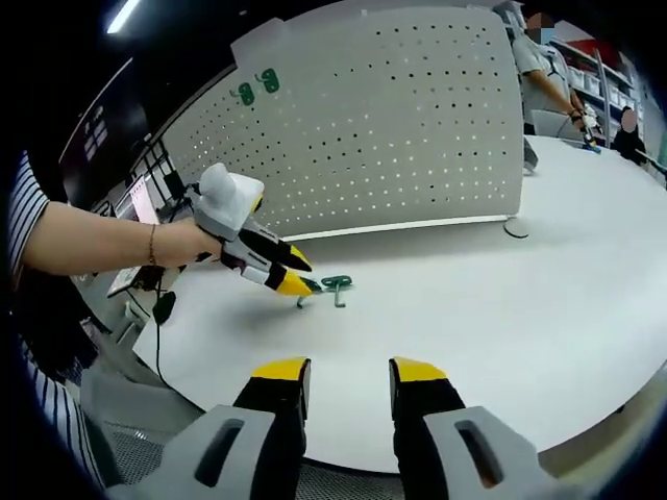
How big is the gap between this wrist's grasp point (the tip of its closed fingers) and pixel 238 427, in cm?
9.2

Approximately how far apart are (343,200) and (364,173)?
65mm

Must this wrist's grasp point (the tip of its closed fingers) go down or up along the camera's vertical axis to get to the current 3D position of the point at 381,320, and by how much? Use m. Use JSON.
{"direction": "down", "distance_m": 0.023}

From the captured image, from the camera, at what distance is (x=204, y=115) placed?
0.300 metres

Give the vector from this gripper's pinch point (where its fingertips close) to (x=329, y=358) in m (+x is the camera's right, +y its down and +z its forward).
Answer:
(-0.031, 0.064, 0.106)

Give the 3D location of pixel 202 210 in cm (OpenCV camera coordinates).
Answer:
(-16.1, -5.0, 20.4)

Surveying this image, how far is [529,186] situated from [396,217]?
1.213ft

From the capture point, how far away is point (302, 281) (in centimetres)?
29.4

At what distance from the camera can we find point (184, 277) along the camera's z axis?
51.2 cm

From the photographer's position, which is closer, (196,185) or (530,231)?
(196,185)

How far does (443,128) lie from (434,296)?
0.238 m

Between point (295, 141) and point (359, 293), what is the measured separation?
262 millimetres

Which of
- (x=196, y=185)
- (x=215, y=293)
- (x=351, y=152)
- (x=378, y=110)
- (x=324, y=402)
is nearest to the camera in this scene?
(x=324, y=402)

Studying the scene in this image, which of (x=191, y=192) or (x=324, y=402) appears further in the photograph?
(x=191, y=192)

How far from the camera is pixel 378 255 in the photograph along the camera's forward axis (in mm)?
350

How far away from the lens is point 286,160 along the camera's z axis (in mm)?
350

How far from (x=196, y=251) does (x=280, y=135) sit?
0.230 metres

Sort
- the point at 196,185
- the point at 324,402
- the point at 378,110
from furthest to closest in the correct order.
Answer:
the point at 378,110 → the point at 196,185 → the point at 324,402

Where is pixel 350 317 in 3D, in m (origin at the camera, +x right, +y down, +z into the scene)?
(0.005, 0.079, 0.273)

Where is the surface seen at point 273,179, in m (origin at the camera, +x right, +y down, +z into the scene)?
(-0.137, -0.142, 0.380)

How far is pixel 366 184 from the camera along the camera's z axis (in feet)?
1.152

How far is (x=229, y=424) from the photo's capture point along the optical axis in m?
0.047

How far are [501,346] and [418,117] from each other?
0.311 metres

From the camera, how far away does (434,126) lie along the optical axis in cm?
26.1

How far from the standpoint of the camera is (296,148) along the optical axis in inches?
12.98

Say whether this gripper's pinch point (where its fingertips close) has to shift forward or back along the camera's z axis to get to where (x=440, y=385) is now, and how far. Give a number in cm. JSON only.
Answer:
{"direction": "back", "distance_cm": 5.8}

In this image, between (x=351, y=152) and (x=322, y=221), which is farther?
(x=322, y=221)
